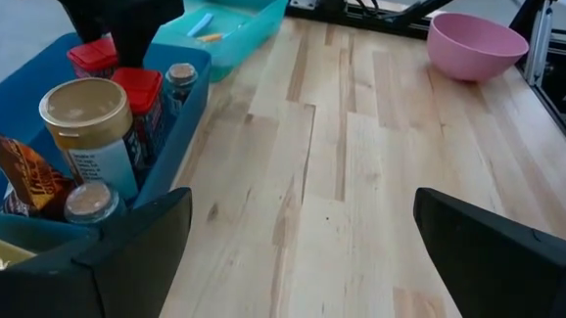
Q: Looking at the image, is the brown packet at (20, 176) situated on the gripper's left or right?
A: The answer is left.
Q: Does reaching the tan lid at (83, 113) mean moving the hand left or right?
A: My answer: left.
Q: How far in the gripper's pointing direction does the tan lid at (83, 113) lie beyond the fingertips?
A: About 12.6 centimetres, forward only.
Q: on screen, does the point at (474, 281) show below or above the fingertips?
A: The point at (474, 281) appears below the fingertips in the photo.
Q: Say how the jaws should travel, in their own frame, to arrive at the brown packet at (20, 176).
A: Move the gripper 17.5 centimetres to the left, 3.2 centimetres down and 8.5 centimetres forward.
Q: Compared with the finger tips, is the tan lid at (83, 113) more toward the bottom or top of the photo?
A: The tan lid at (83, 113) is nearer the top of the photo than the finger tips.
